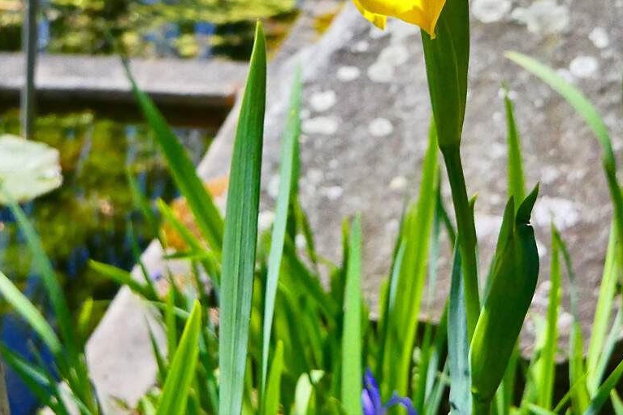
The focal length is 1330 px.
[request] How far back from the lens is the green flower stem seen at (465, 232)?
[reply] 20.1 inches.
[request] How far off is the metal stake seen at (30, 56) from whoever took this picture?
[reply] 44.9 inches.
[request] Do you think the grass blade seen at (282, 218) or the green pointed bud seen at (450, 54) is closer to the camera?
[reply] The green pointed bud.
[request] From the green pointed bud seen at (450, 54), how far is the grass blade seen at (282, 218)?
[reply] 5.8 inches.
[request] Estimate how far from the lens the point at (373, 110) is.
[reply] 40.0 inches.
